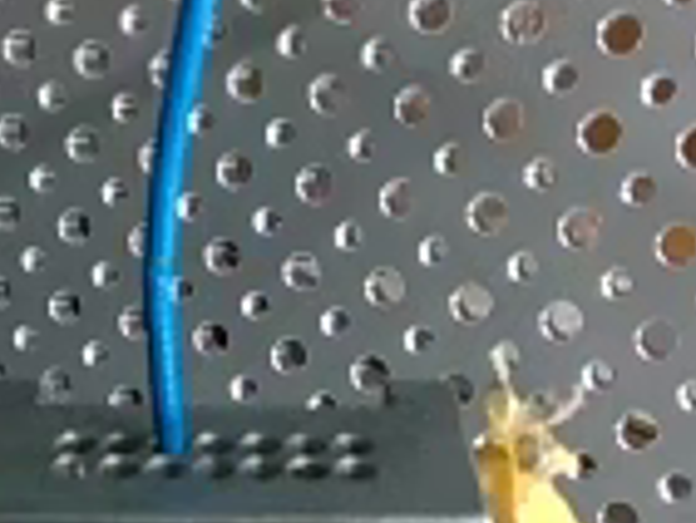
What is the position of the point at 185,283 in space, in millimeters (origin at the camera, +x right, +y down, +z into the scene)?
(-39, 5, 356)

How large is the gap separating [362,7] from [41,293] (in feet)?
0.35

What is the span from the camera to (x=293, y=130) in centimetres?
34.1

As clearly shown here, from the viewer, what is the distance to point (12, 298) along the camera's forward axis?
36.7 centimetres

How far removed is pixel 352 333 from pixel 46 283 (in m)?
0.08

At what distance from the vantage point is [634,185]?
1.057 feet

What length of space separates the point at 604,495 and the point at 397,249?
0.07 m

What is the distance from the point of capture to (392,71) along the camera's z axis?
0.33 metres

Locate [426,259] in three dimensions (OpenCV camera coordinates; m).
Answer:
(0.018, 0.000, 0.336)

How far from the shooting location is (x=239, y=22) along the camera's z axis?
343 millimetres

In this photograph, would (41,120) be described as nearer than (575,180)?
No

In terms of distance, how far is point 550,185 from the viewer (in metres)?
0.33

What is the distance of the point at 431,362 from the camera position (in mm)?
336

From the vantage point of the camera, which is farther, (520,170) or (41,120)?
(41,120)

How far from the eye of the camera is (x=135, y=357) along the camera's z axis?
1.174ft

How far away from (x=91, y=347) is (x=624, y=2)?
0.486ft

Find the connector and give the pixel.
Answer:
(199, 505)

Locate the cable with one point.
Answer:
[175, 155]

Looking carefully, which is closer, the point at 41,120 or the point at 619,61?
the point at 619,61
